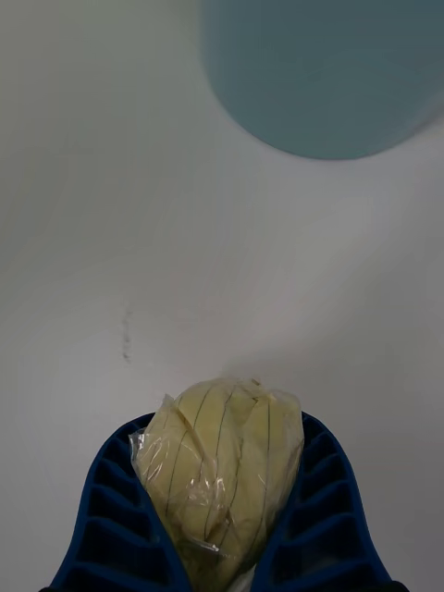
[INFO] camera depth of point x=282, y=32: 13.4 cm.
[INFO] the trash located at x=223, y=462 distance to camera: 9.3 cm.
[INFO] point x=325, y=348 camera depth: 18.7 cm.
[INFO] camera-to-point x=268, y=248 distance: 19.5 cm.
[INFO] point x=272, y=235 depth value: 19.6 cm.
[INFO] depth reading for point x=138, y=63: 21.4 cm.
